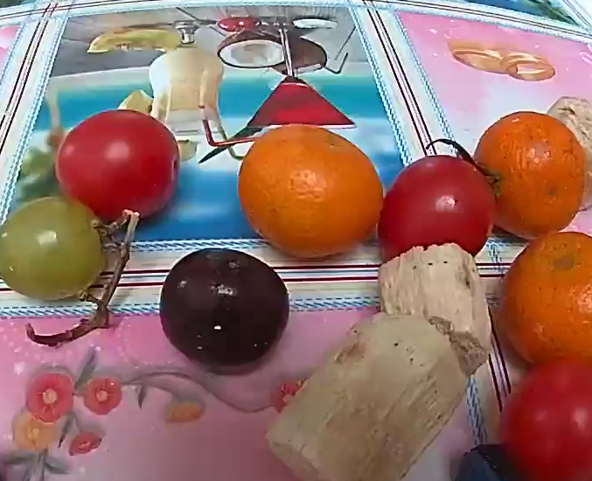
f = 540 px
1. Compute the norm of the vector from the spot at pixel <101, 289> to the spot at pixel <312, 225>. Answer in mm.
About 55 millimetres.
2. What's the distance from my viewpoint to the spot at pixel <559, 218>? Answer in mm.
Roughly 140 millimetres from the viewpoint.
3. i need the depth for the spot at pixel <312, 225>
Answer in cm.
12.3 centimetres, roughly.
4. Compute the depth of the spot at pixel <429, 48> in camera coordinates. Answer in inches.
Roughly 8.5 inches.
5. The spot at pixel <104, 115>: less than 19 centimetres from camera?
Yes.
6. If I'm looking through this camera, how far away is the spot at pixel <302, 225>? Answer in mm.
The camera is 123 millimetres from the spot at pixel <302, 225>.
